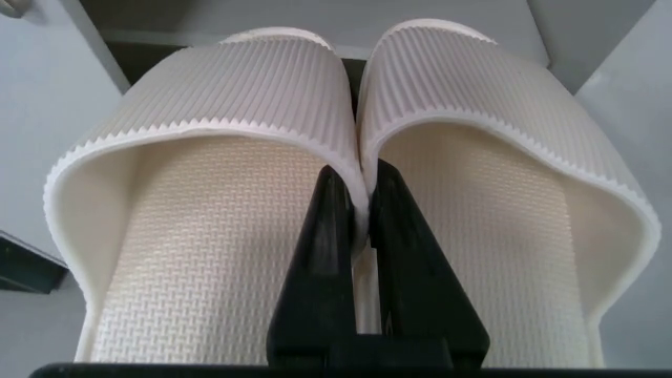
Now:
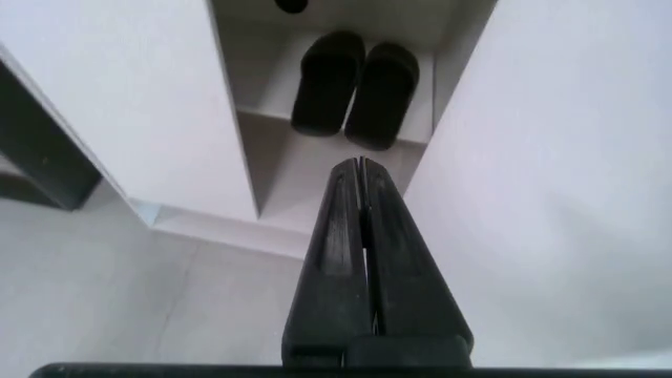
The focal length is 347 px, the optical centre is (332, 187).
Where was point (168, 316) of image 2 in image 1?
out of view
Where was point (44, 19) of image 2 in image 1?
out of view
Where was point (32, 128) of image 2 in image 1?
out of view
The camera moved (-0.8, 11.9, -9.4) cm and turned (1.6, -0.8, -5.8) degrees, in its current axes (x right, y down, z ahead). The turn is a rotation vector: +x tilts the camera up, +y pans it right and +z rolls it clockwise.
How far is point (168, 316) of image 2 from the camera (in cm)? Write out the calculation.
Match in image 1: out of view, so can't triangulate
Depth by eye ≈ 80.1 cm
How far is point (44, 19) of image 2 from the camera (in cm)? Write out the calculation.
Match in image 1: out of view, so can't triangulate
Depth by eye ≈ 32.6 cm
